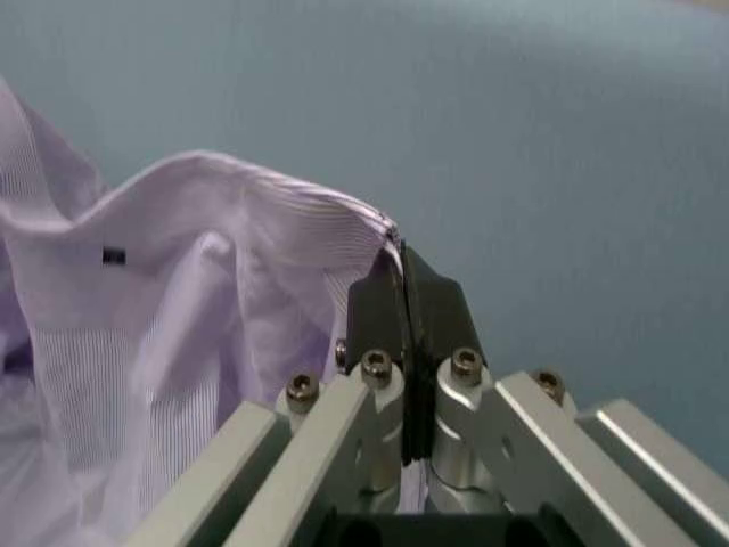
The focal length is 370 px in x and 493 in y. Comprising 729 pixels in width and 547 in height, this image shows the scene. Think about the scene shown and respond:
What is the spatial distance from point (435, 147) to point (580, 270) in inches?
7.46

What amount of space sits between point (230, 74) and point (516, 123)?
37.8cm

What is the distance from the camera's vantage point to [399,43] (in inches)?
16.21

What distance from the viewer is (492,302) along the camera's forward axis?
0.46 meters

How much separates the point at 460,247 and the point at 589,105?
0.17m

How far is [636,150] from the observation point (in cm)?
35.2

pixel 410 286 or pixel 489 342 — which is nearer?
pixel 410 286

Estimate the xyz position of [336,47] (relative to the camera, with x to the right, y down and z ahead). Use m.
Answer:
(-0.029, -0.205, 0.442)

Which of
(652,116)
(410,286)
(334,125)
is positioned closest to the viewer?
(410,286)

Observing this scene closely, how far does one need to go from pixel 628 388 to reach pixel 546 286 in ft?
0.42

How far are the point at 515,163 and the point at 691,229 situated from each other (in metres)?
0.17

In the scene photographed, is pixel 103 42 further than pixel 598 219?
Yes

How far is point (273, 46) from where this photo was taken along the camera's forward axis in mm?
474

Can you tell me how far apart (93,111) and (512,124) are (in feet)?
2.27

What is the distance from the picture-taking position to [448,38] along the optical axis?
39.0 cm

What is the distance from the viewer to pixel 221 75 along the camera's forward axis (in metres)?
0.52

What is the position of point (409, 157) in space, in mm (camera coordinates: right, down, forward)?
(58, -106, 445)

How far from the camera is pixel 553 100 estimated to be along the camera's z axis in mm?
368

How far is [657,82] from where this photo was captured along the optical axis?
1.092 ft

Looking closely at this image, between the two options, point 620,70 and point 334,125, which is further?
point 334,125

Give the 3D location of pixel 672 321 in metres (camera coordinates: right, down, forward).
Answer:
(0.326, 0.036, 0.383)

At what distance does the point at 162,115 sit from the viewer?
58.8 centimetres

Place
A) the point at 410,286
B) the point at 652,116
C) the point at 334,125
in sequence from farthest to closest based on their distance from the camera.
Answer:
the point at 334,125 → the point at 652,116 → the point at 410,286
